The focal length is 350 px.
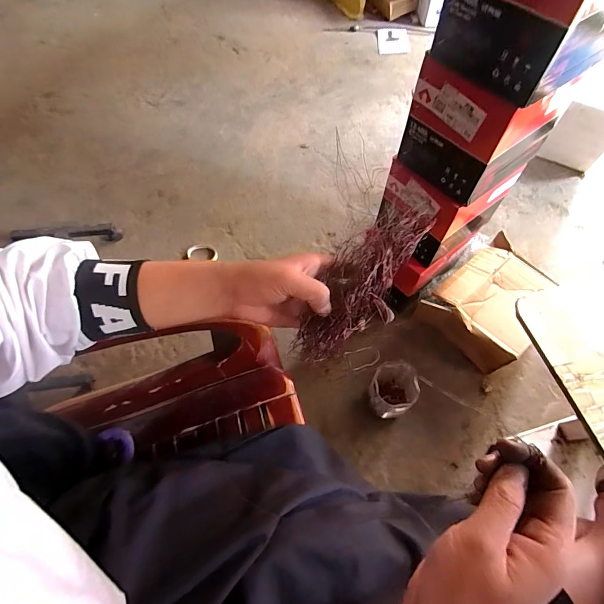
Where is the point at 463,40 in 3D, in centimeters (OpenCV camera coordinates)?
(23.3, -37.8, 50.5)

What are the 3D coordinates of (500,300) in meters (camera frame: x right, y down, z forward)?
(0.494, -0.002, 0.861)

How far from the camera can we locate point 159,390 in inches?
22.46

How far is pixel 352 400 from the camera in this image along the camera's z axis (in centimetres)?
89.9

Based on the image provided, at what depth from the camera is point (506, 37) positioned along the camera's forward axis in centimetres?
45.8

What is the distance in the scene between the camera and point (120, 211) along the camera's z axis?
4.111 ft

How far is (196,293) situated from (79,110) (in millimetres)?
1647

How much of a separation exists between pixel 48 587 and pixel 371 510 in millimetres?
380

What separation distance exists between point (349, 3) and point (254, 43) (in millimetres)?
548

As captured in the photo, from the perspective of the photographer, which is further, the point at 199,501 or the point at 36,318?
the point at 199,501

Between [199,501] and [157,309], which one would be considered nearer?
[157,309]

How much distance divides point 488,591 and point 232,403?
0.482 meters

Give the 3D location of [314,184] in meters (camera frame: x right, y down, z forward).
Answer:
(0.049, -0.428, 1.295)

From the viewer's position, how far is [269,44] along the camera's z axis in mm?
1678

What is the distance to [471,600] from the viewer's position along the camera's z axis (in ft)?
0.613

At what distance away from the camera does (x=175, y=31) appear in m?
1.808

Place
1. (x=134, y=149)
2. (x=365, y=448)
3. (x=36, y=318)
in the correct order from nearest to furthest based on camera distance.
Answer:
1. (x=36, y=318)
2. (x=365, y=448)
3. (x=134, y=149)

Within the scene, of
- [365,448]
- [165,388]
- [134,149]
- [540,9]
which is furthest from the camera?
[134,149]

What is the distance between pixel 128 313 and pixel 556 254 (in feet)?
3.998

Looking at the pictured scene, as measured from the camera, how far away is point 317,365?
0.920m

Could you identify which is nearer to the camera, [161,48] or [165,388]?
[165,388]

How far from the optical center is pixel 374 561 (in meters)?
0.411

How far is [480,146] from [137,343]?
0.919 metres
